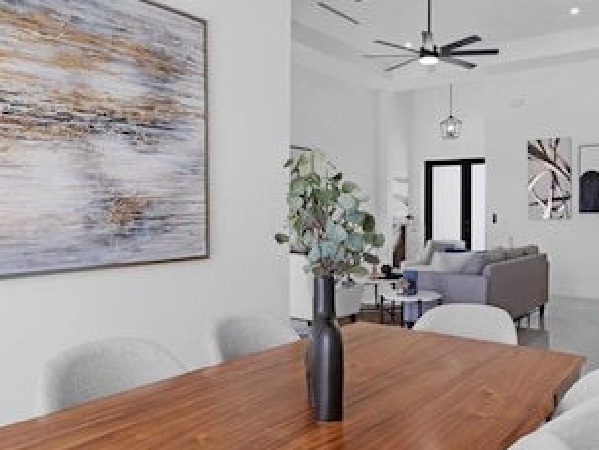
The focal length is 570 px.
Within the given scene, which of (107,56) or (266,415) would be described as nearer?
(266,415)

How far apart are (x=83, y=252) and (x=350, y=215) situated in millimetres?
1533

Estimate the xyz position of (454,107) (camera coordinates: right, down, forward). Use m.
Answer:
(2.78, -2.08, 9.98)

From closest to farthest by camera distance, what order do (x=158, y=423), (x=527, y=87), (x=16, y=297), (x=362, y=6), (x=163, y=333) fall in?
(x=158, y=423), (x=16, y=297), (x=163, y=333), (x=362, y=6), (x=527, y=87)

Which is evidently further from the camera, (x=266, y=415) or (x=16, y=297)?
(x=16, y=297)

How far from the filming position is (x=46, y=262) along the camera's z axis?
239cm

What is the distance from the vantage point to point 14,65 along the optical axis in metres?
2.30

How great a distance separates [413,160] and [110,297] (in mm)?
8627

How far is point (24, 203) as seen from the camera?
91.6 inches

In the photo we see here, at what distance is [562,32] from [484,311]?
618 centimetres

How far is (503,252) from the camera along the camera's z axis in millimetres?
5553

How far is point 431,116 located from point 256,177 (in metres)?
7.72

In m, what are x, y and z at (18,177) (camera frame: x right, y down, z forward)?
(-1.08, -0.18, 2.31)

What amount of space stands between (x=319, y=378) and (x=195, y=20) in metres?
2.26

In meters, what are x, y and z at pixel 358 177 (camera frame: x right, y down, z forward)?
(0.97, -0.75, 9.10)

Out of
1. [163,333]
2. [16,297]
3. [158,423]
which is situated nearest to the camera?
[158,423]

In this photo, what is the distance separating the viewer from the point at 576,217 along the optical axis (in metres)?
7.62

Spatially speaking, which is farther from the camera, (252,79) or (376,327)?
(252,79)

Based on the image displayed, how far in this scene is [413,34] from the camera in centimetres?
731

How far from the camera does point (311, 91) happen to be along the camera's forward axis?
26.7 feet

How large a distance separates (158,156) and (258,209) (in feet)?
2.49

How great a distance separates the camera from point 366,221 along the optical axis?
4.60ft

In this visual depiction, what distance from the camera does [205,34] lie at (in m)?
3.07
